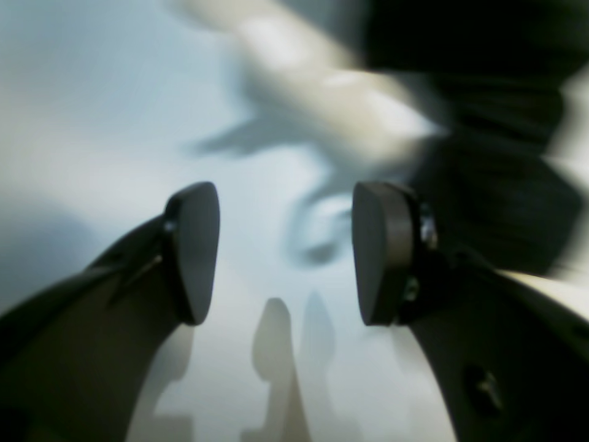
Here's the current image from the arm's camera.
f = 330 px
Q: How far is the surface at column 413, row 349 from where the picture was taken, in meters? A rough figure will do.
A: It's about 0.19 m away.
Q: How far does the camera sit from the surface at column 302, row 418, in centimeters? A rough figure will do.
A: Looks like 18 cm.
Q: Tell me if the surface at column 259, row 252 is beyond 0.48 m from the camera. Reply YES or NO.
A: NO
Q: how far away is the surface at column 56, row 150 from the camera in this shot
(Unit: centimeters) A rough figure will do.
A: About 22 cm from the camera.
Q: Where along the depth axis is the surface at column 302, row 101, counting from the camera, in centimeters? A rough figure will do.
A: Somewhere near 22 cm.
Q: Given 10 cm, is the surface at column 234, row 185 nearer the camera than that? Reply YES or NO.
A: NO
